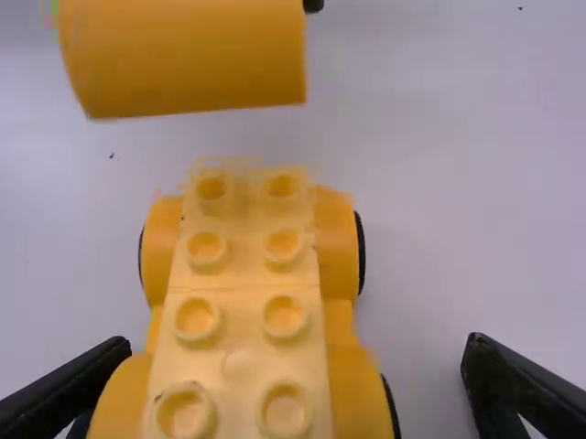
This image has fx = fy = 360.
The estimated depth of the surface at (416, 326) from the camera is 0.110 m.
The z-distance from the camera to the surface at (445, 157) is 0.157 m.
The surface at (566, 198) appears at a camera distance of 0.143 m.
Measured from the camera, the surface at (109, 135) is 0.166 m away.
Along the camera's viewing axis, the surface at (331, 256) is 0.088 m out.
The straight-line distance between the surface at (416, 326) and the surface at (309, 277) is 0.053 m.
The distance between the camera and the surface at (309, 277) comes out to 0.074 m.
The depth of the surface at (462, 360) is 0.096 m.
